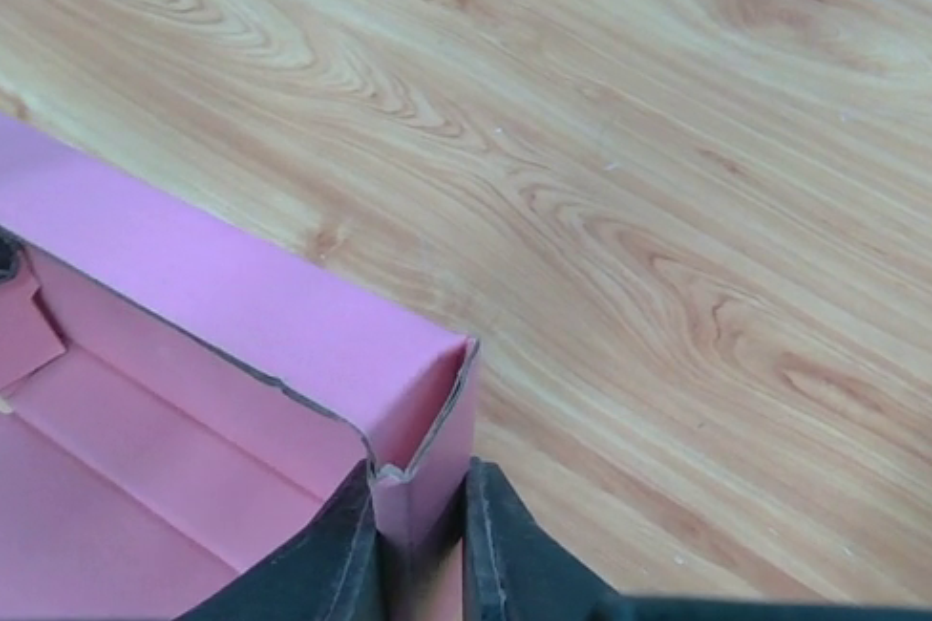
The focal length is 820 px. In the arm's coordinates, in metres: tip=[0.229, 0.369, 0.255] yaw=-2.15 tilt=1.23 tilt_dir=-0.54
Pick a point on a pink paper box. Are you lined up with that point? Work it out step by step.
Pink paper box: pixel (56, 486)
Spot straight below the gripper: (388, 486)
Error right in the image ≈ -0.083 m
Error up in the image ≈ 0.009 m
Image right, in the arm's axes = (cos(yaw), sin(yaw)) = (cos(-2.15), sin(-2.15)) = (-0.547, -0.837)
Image up, in the arm's axes = (-sin(yaw), cos(yaw)) = (0.837, -0.547)
Move = error right · image right + error up · image up = -0.083 · (-0.547, -0.837) + 0.009 · (0.837, -0.547) = (0.053, 0.065) m
Goal = tip + move = (0.229, 0.369) + (0.053, 0.065) = (0.282, 0.434) m
Length of the move = √(0.053² + 0.065²) = 0.084 m
Lined up (within 0.02 m)? 0.084 ≥ 0.02, so no
